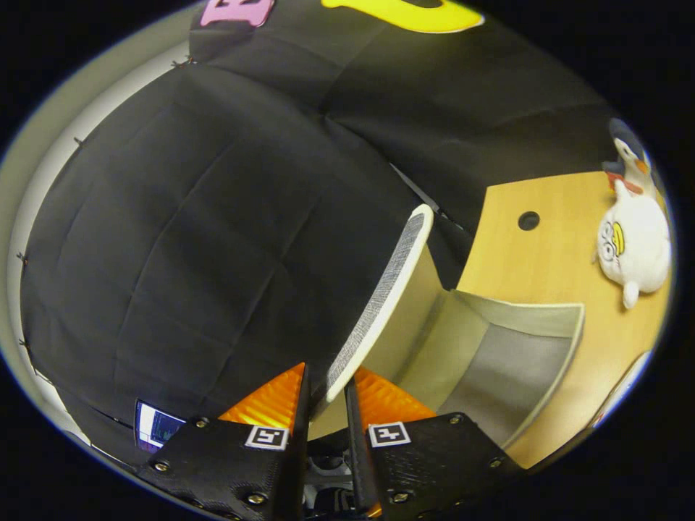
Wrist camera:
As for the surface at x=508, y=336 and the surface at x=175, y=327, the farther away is the surface at x=175, y=327.
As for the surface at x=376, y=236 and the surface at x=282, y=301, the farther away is the surface at x=376, y=236.
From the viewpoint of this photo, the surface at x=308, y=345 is 71.3 centimetres away.
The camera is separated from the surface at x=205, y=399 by 56.7 centimetres.
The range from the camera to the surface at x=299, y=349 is 70.1 centimetres.
